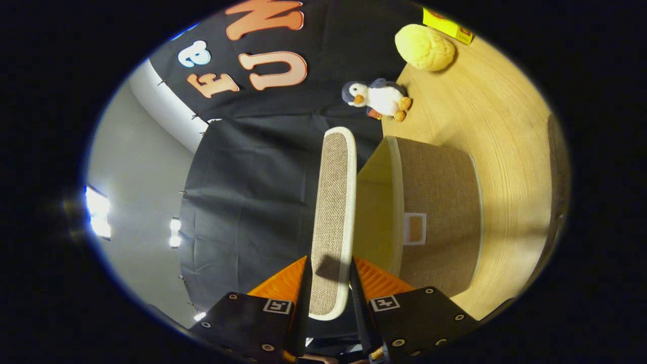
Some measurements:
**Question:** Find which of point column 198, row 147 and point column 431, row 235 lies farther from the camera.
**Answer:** Point column 198, row 147

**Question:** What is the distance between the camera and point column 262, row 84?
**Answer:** 671 mm

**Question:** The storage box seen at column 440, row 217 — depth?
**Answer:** 158 mm

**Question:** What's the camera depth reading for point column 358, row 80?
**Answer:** 610 mm

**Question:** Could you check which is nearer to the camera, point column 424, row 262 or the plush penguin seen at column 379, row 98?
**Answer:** Point column 424, row 262

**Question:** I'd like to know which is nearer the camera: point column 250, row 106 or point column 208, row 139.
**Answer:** Point column 250, row 106

